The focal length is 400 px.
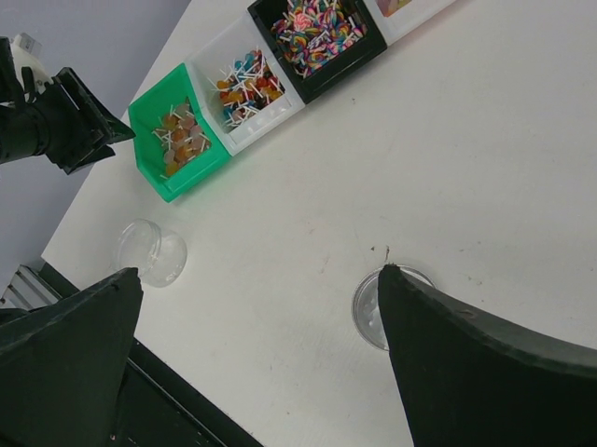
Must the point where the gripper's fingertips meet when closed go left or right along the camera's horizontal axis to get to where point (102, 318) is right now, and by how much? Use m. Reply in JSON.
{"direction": "left", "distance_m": 0.040}

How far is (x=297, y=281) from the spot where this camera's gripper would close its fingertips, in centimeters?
31.5

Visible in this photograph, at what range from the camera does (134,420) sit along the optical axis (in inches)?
19.02

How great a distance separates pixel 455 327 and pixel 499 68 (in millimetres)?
444

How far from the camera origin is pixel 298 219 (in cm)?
49.2

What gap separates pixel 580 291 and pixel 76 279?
2.218ft

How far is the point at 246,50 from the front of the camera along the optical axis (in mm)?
615

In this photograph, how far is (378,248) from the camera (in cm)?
43.3

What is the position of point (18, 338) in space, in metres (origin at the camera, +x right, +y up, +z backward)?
(-0.056, -0.023, -0.075)

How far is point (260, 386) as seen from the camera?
0.429 metres

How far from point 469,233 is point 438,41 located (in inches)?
9.90

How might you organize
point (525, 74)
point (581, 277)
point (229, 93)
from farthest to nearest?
point (229, 93)
point (525, 74)
point (581, 277)

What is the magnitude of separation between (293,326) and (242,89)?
35.3 cm

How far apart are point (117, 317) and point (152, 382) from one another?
0.435m

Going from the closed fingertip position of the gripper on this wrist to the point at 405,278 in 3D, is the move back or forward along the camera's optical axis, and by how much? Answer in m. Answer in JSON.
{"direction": "back", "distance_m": 0.018}

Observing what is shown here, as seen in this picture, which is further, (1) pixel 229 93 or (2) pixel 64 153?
(1) pixel 229 93

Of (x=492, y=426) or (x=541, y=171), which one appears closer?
(x=492, y=426)

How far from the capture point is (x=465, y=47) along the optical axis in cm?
48.2

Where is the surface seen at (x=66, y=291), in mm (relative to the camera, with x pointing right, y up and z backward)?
(-401, -118, -658)

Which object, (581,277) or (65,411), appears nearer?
(65,411)

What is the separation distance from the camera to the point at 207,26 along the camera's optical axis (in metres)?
0.753

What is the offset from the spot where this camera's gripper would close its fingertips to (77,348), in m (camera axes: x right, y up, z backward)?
(-0.039, -0.012, 0.054)

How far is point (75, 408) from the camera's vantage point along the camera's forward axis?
92mm

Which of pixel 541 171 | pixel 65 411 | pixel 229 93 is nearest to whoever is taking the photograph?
pixel 65 411

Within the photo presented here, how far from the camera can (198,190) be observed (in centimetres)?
59.2

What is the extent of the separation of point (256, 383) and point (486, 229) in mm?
281

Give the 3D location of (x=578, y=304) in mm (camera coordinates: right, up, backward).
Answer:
(222, -65, -340)
